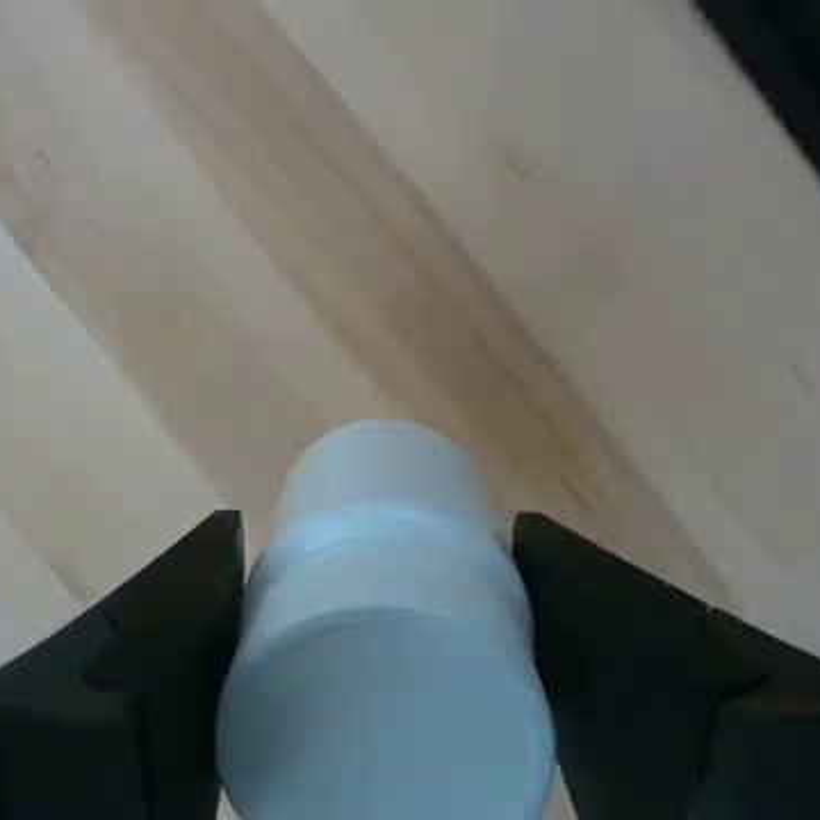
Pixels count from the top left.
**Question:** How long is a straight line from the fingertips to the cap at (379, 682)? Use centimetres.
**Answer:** 3.4 centimetres.

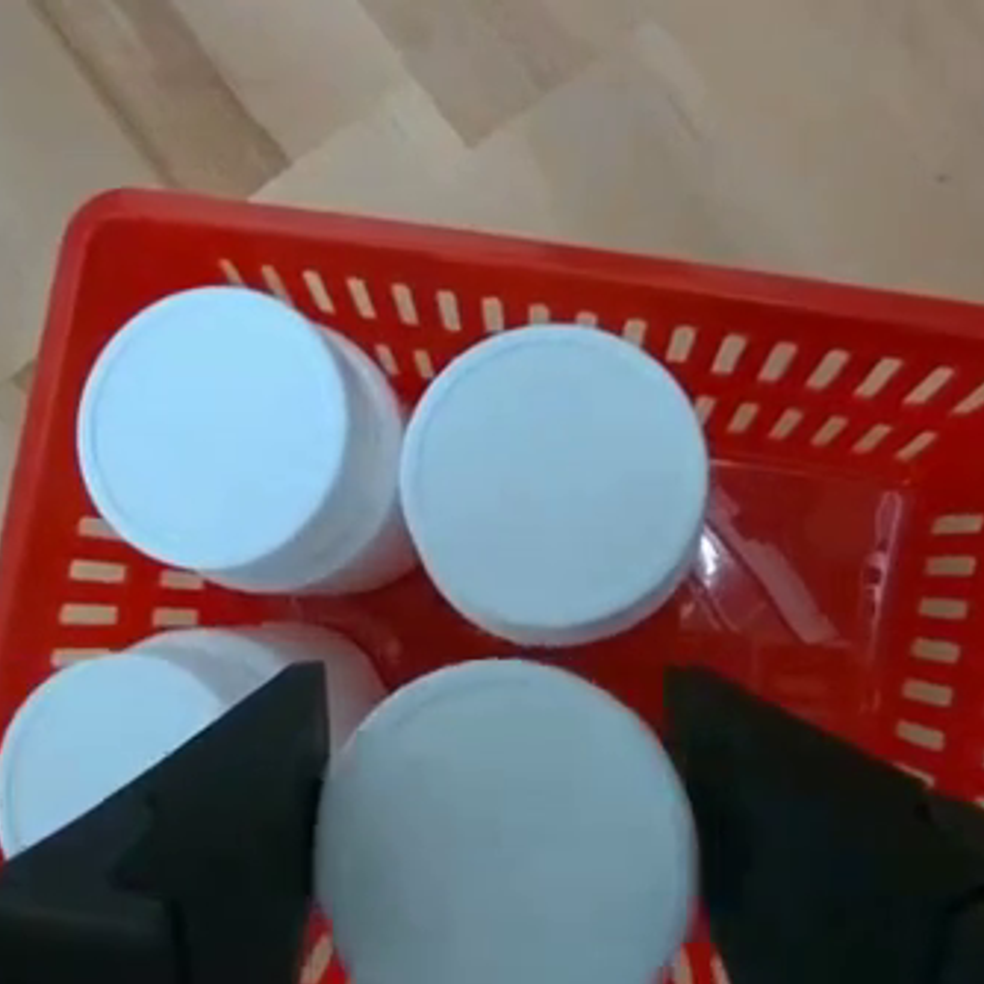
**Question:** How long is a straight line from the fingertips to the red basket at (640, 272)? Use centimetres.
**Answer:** 5.6 centimetres.

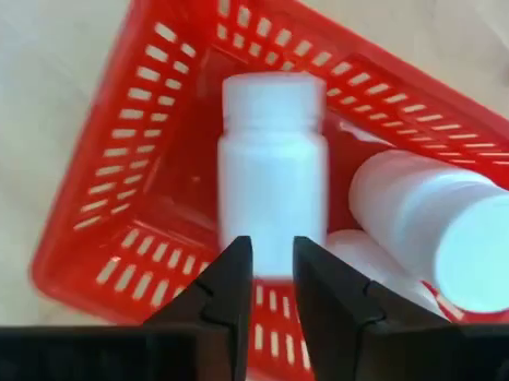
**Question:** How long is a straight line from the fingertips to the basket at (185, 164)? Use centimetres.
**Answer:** 7.1 centimetres.

